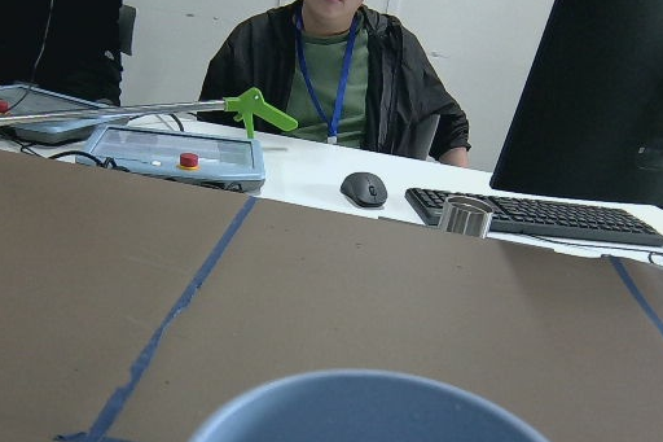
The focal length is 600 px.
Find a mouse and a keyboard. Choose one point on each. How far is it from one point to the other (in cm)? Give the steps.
Mouse: at (361, 187), depth ≈ 101.9 cm
Keyboard: at (517, 215), depth ≈ 101.9 cm
Offset across the image ≈ 26.9 cm
Depth offset = 101.9 - 101.9 = 0.0 cm
Total distance = √(offset across the image² + depth offset²) = √(26.9² + 0.0²) = 26.9 cm
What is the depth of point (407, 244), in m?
0.61
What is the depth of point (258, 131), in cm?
133.7
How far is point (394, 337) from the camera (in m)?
0.45
